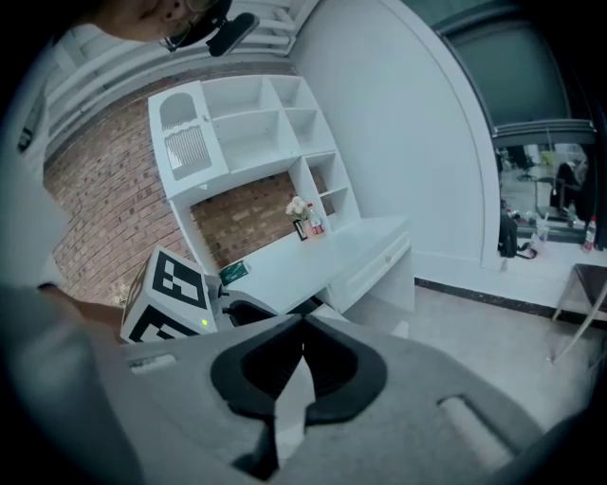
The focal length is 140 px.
Operator: The spot at pixel (424, 301) is how far from the camera?
Robot: 0.92 meters
Operator: Quick sanity check: the brick wall seen at (248, 214) more than 2 meters out from the camera?
Robot: No
